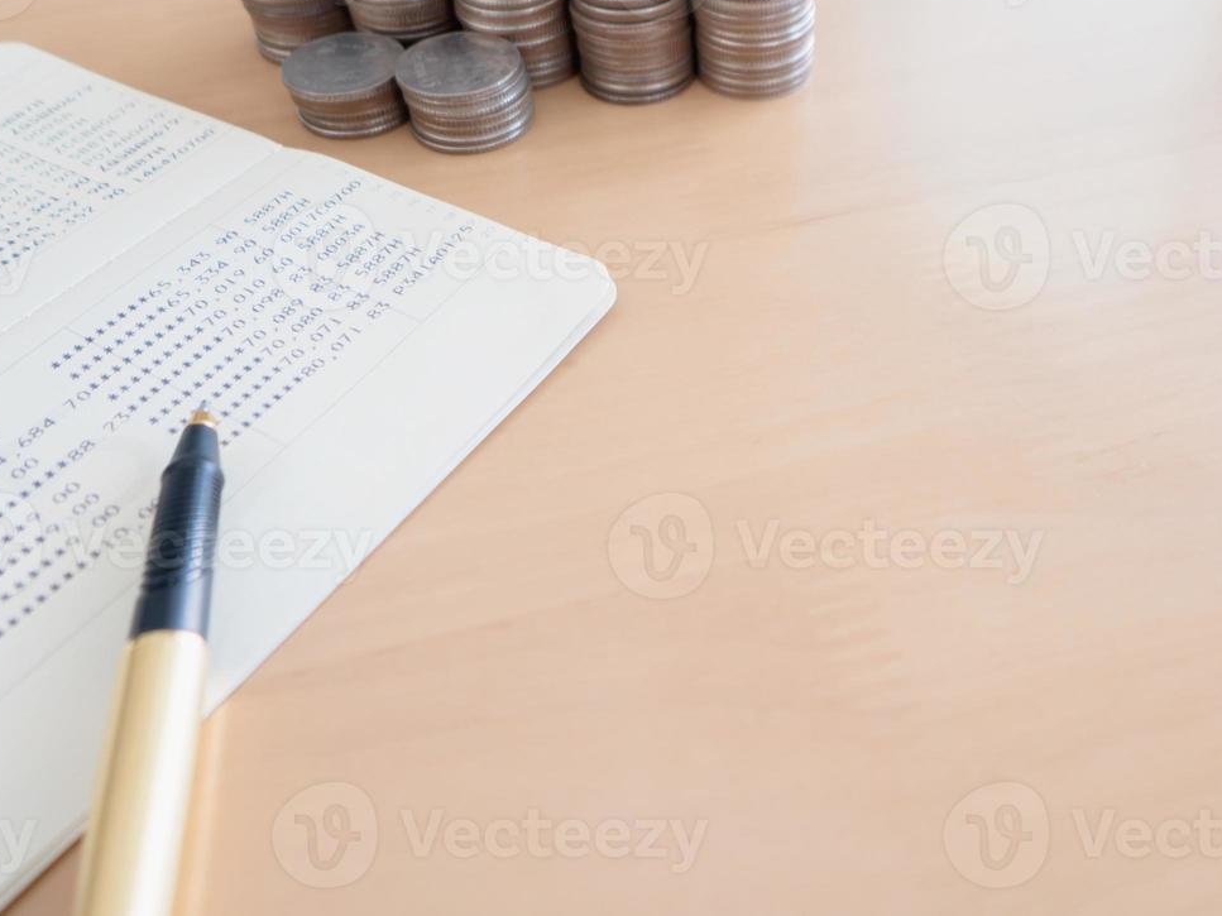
The camera sees the black pen grip at a depth of 21.5 cm.
The distance of the silver coin at (459, 65) from the black pen grip at (182, 538) is about 10.7 cm.
Seen from the camera, the silver coin at (459, 65) lies at a depth of 29.2 cm.
The distance from the camera to pixel (66, 471) is 23.1 cm.
The distance between the lens and pixel (919, 440) is 23.9 cm.
